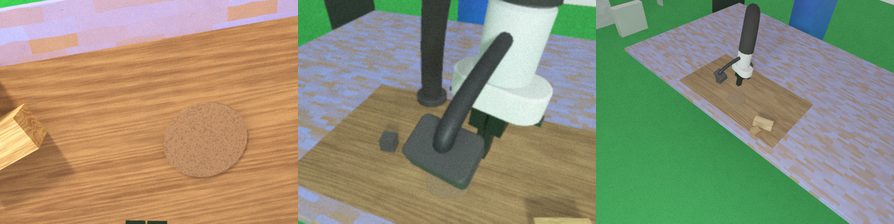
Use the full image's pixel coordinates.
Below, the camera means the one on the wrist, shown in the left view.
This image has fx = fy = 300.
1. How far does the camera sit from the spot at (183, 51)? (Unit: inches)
11.5
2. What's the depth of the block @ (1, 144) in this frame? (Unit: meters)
0.278
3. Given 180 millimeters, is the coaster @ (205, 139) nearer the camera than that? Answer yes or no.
no
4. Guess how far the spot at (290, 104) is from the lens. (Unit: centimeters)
32.5
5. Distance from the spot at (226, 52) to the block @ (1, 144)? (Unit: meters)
0.234
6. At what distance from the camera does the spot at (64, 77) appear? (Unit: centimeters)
29.3
